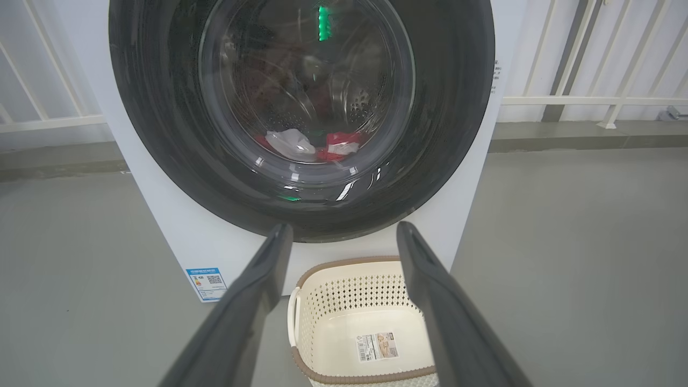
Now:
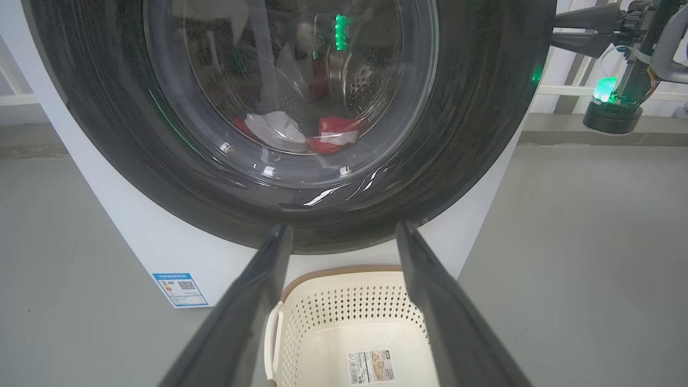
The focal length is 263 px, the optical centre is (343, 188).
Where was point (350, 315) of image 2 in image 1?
[357, 303]
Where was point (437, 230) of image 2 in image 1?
[429, 224]
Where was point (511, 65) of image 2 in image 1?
[470, 88]
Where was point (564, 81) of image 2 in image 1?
[549, 92]
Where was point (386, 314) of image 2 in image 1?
[388, 302]
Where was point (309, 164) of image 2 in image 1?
[319, 171]
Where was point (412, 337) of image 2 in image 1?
[412, 321]
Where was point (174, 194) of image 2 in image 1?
[215, 196]
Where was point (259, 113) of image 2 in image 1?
[277, 130]
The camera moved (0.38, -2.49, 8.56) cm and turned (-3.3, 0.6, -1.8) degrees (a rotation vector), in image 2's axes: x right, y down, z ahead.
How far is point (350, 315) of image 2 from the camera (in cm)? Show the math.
In image 1: (357, 303)
Lens distortion: small
Corrected for the turn = (357, 303) rotated by (3.3, -0.6, 1.8) degrees = (351, 286)
Parallax in y = 286 - 315 = -29 px
Pixels from centre = 286 - 188 = 98 px
Depth = (focal length * move down - pixels from centre * move ahead) / parallax = (263 * (-2.49) - 98 * 8.56) / (-29) = (-654.87 - 838.88) / (-29) = -1493.75 / (-29) = 51.5 cm
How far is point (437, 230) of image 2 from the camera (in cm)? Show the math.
In image 1: (429, 224)
Lens distortion: small
Corrected for the turn = (429, 224) rotated by (3.3, -0.6, 1.8) degrees = (424, 211)
Parallax in y = 211 - 230 = -19 px
Pixels from centre = 211 - 188 = 23 px
Depth = (focal length * move down - pixels from centre * move ahead) / parallax = (263 * (-2.49) - 23 * 8.56) / (-19) = (-654.87 - 196.88) / (-19) = -851.75 / (-19) = 44.8 cm
